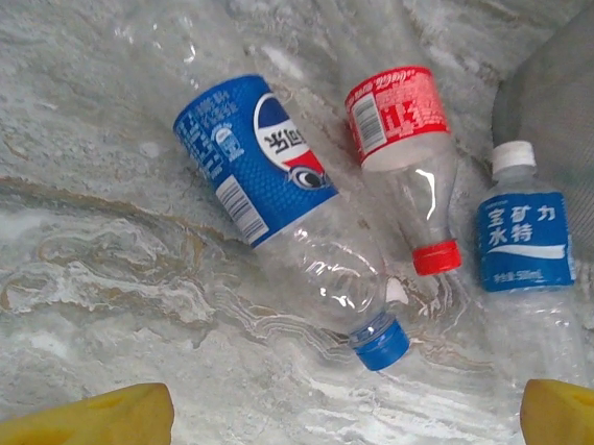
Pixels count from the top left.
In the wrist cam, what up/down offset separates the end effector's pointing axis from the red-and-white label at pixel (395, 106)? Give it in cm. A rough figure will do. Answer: 4 up
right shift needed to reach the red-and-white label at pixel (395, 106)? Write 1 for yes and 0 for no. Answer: 1
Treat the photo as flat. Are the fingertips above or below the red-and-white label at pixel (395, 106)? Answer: below
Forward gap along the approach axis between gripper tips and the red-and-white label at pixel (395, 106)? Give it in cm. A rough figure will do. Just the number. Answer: 19
